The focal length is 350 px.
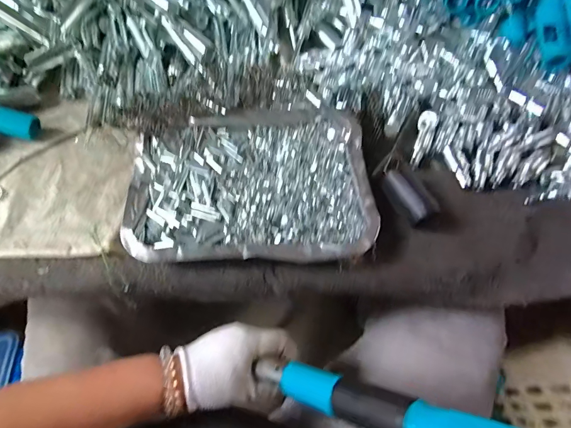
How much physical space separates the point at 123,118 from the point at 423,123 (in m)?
0.363

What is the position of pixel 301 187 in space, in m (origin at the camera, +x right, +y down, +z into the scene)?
(0.017, -0.029, 0.385)

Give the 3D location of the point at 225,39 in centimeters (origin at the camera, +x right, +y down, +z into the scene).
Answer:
(-8.7, -24.7, 48.9)

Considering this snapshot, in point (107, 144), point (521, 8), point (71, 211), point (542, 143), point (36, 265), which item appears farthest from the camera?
point (521, 8)

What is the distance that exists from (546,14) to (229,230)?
0.536 meters

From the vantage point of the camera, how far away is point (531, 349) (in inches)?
28.45

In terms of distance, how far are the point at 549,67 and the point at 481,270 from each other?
32.8 cm

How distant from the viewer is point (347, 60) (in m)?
0.485

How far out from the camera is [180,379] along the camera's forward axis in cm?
32.5

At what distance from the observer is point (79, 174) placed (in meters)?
0.384

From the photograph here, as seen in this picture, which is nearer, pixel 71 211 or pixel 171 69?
pixel 71 211

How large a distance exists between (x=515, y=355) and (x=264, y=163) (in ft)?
2.261

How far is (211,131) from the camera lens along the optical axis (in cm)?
40.2

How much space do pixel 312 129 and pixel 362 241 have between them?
0.151 meters

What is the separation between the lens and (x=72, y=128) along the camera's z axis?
1.371 ft

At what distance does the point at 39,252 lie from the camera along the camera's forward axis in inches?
13.09

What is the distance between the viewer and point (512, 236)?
0.385 metres

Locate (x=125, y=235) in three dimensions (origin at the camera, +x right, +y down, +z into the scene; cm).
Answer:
(-15.7, 2.1, 32.8)

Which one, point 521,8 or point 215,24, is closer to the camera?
point 215,24

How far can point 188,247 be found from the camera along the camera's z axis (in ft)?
1.078

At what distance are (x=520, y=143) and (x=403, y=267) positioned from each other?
0.742ft

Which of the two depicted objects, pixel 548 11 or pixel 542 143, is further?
pixel 548 11

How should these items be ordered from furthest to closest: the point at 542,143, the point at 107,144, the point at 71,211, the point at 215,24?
the point at 215,24 → the point at 542,143 → the point at 107,144 → the point at 71,211
